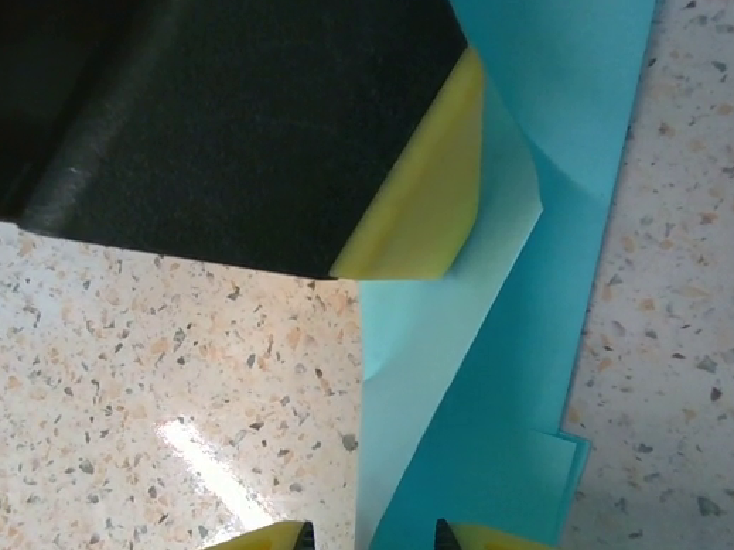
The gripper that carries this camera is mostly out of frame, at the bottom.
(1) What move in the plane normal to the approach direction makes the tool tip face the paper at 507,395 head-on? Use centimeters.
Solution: 2.7 cm right and 1.2 cm up
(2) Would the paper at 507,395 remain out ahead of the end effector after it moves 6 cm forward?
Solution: No
